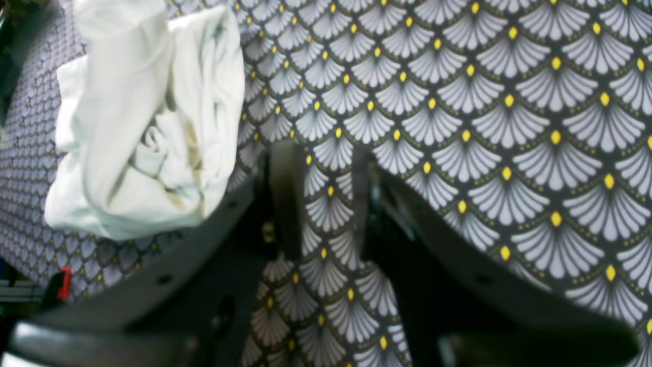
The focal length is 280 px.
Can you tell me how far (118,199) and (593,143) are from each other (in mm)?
275

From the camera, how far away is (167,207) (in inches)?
7.92

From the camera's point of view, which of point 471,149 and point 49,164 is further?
point 49,164

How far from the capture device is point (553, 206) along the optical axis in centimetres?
13.1

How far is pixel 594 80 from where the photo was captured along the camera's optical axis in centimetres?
13.3

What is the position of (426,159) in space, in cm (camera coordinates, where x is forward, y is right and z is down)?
(16.2, 5.8, -1.4)

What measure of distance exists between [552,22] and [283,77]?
0.571 feet

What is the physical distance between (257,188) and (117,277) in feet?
0.85

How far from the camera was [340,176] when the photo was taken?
0.18 meters

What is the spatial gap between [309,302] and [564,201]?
14.7cm

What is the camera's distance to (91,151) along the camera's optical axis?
18.3cm

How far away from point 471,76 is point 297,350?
19.5 centimetres

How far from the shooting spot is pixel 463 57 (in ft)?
0.54

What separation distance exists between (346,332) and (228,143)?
0.16 metres

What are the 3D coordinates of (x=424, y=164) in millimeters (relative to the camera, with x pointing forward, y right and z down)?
(162, 57, -11)

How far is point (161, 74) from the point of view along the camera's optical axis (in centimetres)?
20.5

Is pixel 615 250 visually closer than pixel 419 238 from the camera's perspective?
No

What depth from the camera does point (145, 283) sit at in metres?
0.06

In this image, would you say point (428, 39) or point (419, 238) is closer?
point (419, 238)

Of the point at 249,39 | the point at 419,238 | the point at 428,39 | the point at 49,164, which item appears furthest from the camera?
the point at 49,164

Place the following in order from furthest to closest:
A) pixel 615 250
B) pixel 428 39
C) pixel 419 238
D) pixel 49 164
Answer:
pixel 49 164, pixel 428 39, pixel 615 250, pixel 419 238

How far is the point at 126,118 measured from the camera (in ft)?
0.63

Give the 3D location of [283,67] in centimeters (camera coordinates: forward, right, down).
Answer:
(22.7, -3.5, -9.5)
